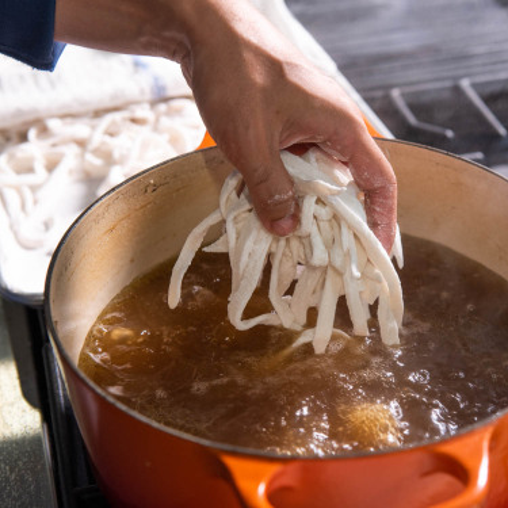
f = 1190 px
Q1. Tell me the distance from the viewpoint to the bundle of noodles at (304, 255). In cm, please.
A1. 68cm

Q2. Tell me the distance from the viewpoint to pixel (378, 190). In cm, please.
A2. 66cm

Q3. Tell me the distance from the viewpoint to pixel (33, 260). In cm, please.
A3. 82cm

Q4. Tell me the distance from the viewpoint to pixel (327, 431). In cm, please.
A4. 61cm

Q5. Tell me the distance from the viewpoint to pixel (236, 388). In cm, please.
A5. 63cm

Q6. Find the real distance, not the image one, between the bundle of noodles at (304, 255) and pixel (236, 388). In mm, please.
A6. 90mm

